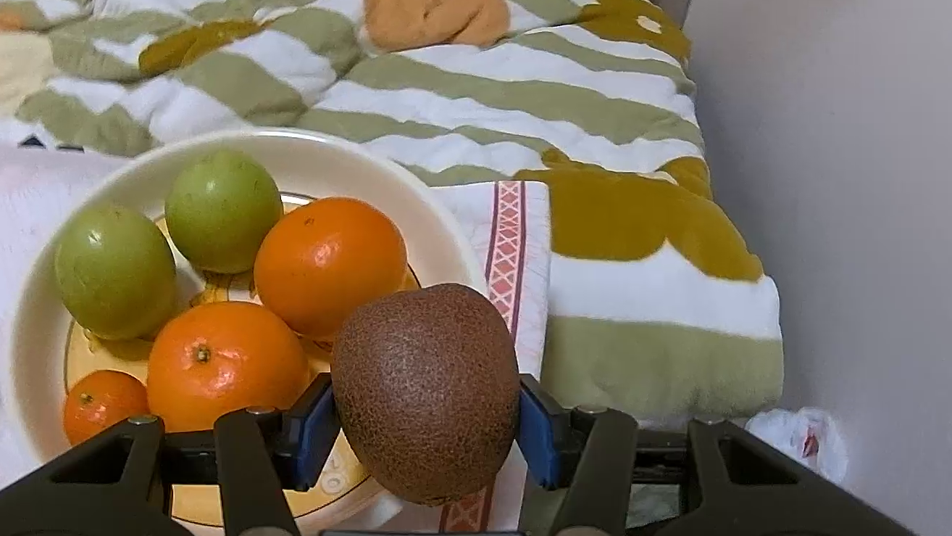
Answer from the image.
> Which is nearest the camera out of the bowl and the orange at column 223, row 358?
The orange
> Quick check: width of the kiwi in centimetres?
4.4 cm
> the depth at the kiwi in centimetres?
12.0 cm
